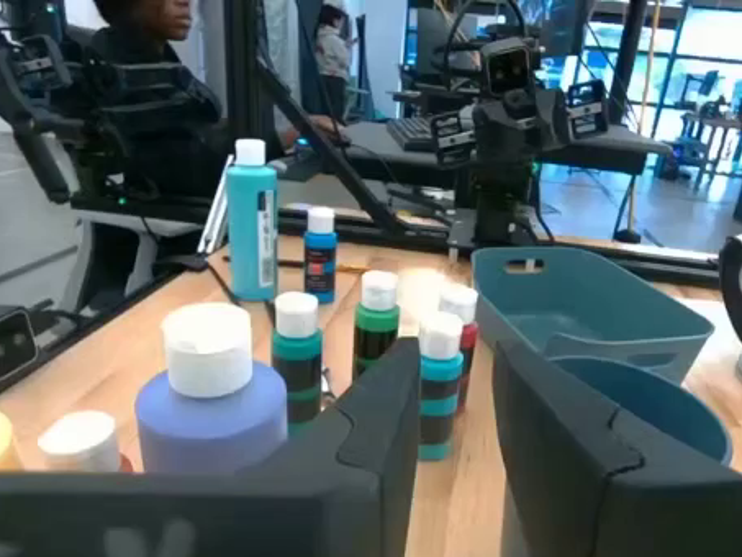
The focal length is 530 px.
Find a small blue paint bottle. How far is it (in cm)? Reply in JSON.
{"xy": [321, 238], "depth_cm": 54.0}
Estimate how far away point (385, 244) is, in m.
0.760
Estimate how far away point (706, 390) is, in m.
0.476
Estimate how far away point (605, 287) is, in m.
0.539
